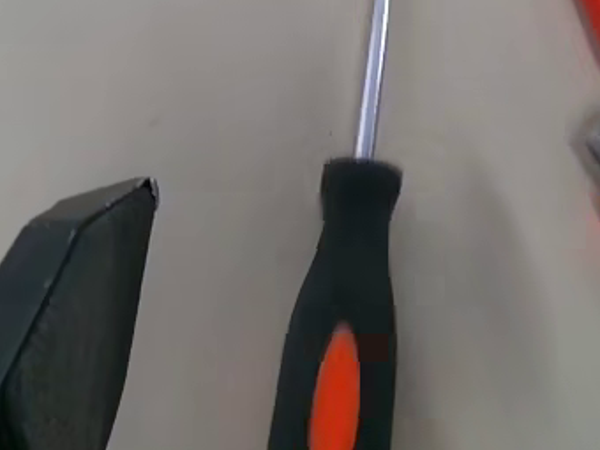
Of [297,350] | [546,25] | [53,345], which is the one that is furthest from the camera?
[546,25]

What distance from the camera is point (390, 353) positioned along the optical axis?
0.144m

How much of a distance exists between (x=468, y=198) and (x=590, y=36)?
0.208 ft

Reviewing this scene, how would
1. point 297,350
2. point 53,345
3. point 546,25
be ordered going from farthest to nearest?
point 546,25
point 297,350
point 53,345

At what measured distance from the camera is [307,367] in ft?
0.457

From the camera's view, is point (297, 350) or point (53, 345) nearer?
point (53, 345)

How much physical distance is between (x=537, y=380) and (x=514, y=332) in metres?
0.011

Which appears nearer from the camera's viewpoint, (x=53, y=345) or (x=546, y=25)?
(x=53, y=345)

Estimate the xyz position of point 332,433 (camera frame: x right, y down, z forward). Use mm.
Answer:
(6, 39, 135)

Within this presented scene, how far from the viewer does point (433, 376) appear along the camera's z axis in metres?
0.156

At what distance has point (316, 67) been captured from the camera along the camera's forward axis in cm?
18.1

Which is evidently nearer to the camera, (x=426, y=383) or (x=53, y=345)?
(x=53, y=345)

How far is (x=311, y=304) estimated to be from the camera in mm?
146

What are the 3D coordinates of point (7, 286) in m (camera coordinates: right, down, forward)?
(-0.028, 0.006, 0.069)

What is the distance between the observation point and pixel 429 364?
15.7 cm

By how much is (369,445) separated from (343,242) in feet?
0.135

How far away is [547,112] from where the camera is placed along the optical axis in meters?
0.180

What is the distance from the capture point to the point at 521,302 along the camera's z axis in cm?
16.3

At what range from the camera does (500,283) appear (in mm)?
164

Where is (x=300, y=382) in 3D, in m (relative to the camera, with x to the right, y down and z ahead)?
(0.000, 0.030, 0.139)

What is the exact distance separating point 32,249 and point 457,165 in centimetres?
12.2

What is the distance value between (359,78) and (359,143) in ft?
0.064

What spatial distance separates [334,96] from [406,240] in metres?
0.042
